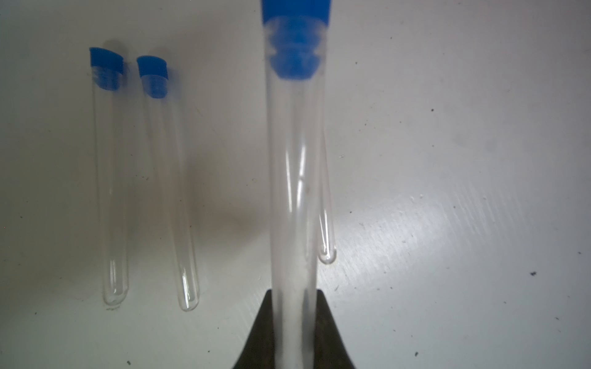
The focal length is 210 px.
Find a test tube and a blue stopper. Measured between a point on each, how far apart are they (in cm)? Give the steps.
Test tube: at (163, 129), depth ≈ 14.3 cm
Blue stopper: at (105, 60), depth ≈ 12.9 cm
Difference across the image ≈ 4.7 cm
Depth difference = 14.3 - 12.9 = 1.4 cm
Total distance = sqrt(difference across the image^2 + depth difference^2) = sqrt(4.7^2 + 1.4^2) = 4.9 cm
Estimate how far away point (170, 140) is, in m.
0.143
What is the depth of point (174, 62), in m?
0.139
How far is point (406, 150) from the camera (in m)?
0.143
